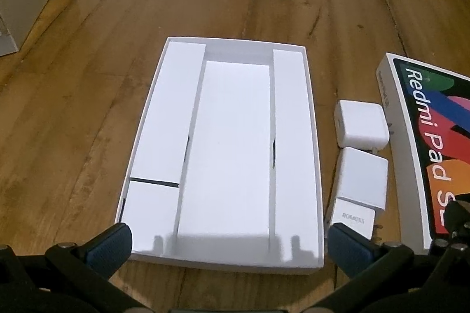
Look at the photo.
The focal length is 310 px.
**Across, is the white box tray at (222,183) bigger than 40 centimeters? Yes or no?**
no

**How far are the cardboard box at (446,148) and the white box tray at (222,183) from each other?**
25.5 centimeters

